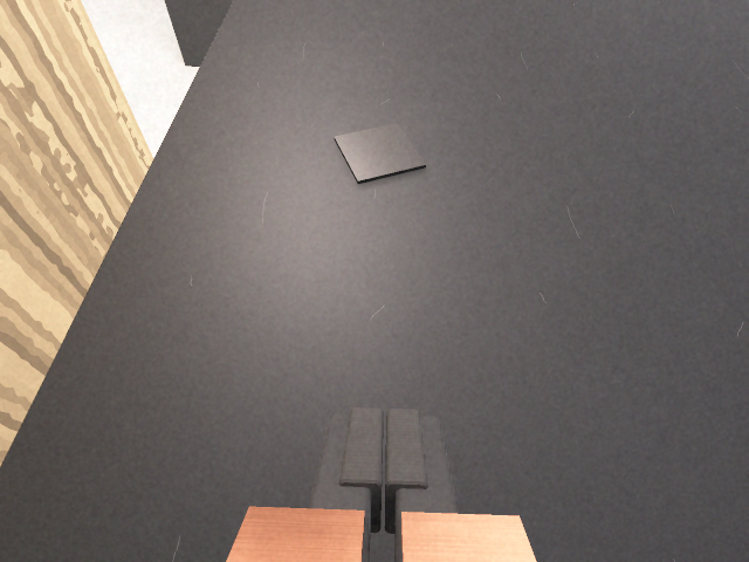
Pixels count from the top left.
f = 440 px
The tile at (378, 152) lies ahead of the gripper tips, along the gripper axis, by 26.0 cm.
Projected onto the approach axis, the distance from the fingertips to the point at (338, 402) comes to 10.4 cm.
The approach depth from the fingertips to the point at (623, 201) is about 23.7 cm.
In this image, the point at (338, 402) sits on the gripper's left.
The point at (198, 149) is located 31.2 cm from the end effector's fingertips.
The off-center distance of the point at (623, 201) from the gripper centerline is 17.9 cm to the right.
